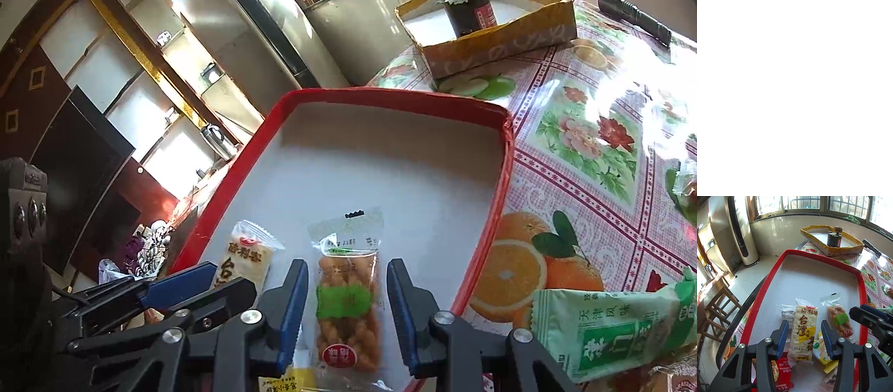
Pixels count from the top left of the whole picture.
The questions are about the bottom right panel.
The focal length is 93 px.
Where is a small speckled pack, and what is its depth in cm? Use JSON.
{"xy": [787, 314], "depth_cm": 14.4}
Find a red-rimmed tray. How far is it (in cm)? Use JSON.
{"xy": [777, 262], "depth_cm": 18.4}
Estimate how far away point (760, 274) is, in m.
1.44
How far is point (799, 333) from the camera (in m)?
0.11
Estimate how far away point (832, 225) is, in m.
0.89
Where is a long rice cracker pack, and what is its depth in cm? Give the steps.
Location: (804, 331)
Edge pixels: (792, 331), (815, 333)
Size in pixels = sqrt((815 - 792)^2 + (333 - 331)^2) = 23 px
True size ≈ 3.0 cm
Depth = focal length * true size / size in pixels = 93 * 3.0 / 23 = 12.1 cm
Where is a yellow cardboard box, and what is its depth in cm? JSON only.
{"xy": [844, 250], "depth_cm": 26.7}
